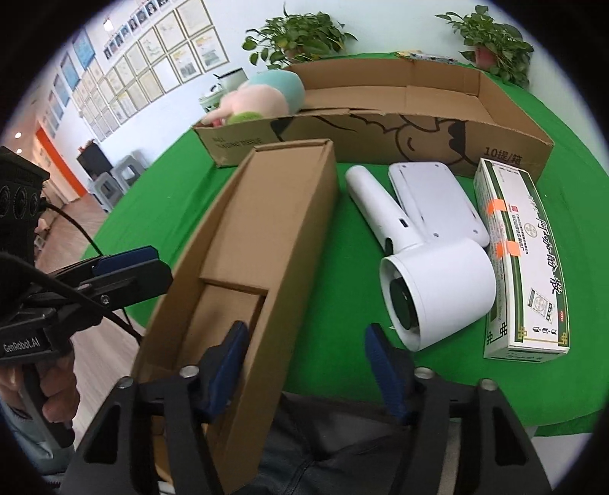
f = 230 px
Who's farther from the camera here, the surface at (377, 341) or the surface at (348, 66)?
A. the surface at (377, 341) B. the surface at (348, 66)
B
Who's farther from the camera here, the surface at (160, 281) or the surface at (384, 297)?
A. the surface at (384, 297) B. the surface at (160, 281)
A
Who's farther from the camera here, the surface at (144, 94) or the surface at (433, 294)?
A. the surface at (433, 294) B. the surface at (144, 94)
B
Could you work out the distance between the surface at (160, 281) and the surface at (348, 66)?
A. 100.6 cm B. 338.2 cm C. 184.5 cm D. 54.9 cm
D
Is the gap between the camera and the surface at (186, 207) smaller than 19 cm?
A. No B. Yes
A
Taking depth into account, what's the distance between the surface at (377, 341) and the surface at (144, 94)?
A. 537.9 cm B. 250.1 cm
B
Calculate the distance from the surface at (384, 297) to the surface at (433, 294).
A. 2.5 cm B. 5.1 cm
B
